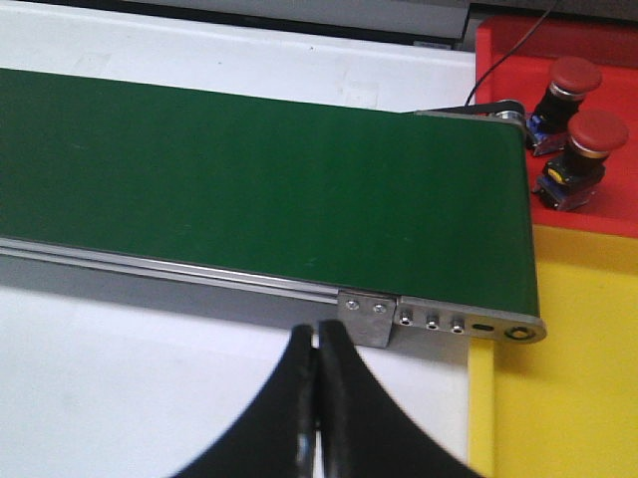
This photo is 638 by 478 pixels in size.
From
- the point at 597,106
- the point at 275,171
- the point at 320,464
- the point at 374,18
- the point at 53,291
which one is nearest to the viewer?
the point at 320,464

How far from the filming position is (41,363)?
12.87 inches

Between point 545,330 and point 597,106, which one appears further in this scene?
point 597,106

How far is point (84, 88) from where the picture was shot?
1.240 ft

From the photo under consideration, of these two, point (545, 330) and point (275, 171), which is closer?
point (545, 330)

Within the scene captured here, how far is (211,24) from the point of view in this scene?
0.547m

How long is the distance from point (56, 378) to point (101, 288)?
2.64 inches

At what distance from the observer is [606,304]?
34.3 cm

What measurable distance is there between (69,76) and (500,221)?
33.7cm

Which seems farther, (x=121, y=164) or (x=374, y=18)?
(x=374, y=18)

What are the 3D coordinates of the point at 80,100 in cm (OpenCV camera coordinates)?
(-17.6, -9.5, 37.0)

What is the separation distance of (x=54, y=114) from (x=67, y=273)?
11.7 centimetres

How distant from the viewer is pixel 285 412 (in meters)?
0.076

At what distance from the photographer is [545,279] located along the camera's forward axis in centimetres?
35.6

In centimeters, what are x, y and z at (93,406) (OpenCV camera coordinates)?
(-13.9, 11.2, 31.0)

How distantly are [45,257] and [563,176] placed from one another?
0.356m

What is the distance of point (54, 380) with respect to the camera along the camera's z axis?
1.050 ft

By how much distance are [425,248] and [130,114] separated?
0.762 feet

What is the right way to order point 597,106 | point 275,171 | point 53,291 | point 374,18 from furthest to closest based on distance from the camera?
point 374,18 > point 597,106 > point 53,291 > point 275,171

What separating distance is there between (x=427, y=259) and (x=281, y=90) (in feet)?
0.875

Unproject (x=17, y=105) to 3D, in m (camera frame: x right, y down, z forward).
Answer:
(-0.222, -0.091, 0.369)

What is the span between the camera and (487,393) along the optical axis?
284mm

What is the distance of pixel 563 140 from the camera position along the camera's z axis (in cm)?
41.5
